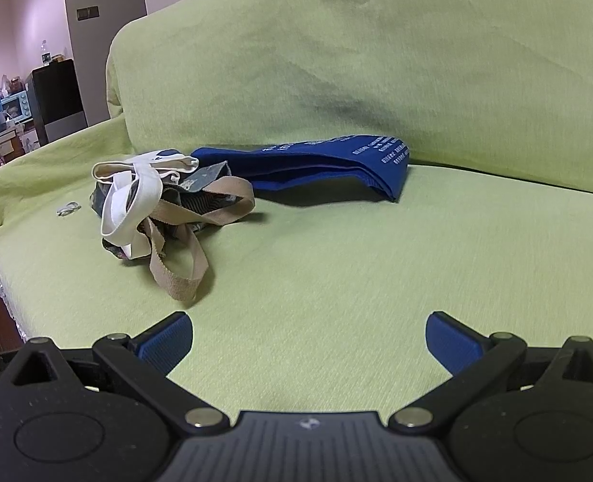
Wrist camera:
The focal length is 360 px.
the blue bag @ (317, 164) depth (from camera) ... 44.6 cm
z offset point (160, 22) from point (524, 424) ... 69.5 cm
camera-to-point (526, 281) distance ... 25.7 cm
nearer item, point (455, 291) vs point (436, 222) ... point (455, 291)
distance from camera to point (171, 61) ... 74.5 cm
